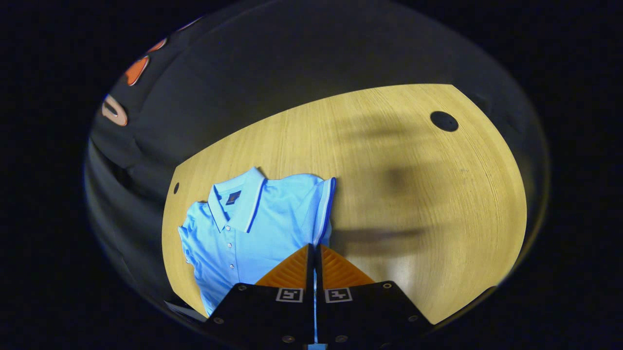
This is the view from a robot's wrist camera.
Seen from the camera, of point (x=389, y=132) and point (x=230, y=114) the further one is point (x=230, y=114).
The vector from point (x=270, y=147) to point (x=389, y=132) has a length of 218 mm.
Between point (x=386, y=238) and point (x=270, y=147), the one lying at greater depth is point (x=270, y=147).
